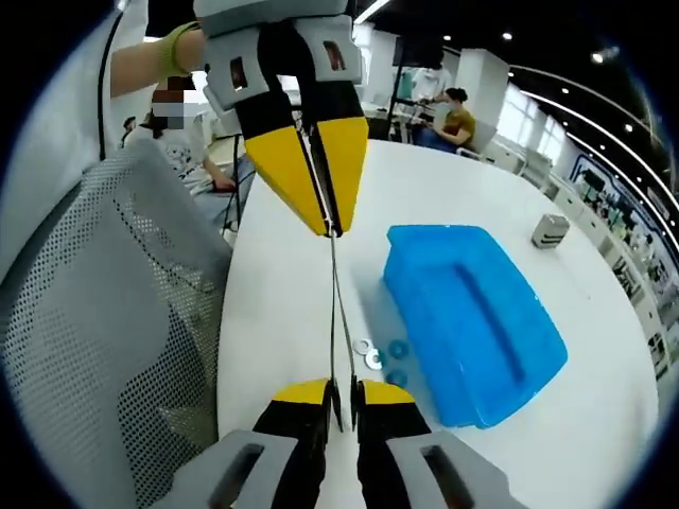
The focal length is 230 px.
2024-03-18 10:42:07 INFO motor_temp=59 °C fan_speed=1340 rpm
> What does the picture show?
A fisheye view of grippers with yellow and black fingers over a white table, with people in the background of a large room.
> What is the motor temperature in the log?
59 °C
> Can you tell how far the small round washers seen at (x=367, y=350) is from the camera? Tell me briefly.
I'd say 160 millimetres.
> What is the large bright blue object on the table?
A plastic tray
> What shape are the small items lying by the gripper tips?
They are small round rings.
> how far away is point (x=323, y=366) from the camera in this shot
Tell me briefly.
Estimated at 150 millimetres.
